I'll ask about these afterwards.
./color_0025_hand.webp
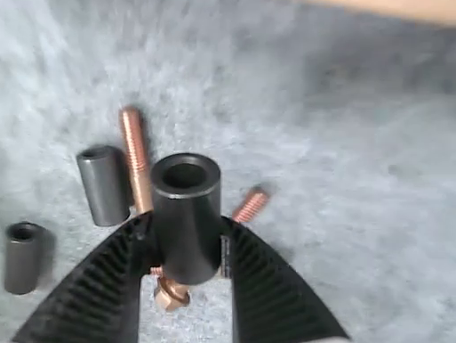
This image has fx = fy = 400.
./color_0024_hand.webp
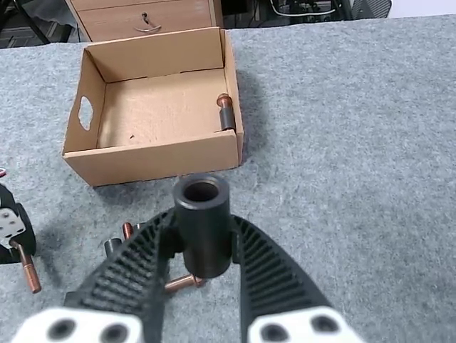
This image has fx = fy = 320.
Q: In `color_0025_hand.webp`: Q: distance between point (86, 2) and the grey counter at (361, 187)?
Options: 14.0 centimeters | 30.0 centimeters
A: 14.0 centimeters
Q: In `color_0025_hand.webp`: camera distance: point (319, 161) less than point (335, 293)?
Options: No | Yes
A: Yes
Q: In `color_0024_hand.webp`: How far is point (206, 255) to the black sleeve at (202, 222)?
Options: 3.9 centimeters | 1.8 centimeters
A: 1.8 centimeters
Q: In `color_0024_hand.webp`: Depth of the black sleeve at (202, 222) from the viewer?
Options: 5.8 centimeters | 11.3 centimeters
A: 11.3 centimeters
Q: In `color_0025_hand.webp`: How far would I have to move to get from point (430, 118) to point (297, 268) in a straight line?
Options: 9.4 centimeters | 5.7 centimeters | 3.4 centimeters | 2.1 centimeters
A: 9.4 centimeters
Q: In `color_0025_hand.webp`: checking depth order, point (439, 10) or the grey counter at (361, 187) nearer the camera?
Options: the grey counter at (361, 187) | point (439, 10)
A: point (439, 10)
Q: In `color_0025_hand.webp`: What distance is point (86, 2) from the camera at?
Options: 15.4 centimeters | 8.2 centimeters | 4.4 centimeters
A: 15.4 centimeters
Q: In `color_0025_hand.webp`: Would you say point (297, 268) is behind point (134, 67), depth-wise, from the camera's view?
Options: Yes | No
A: Yes
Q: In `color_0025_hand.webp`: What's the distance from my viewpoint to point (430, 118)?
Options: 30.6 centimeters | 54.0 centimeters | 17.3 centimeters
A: 17.3 centimeters
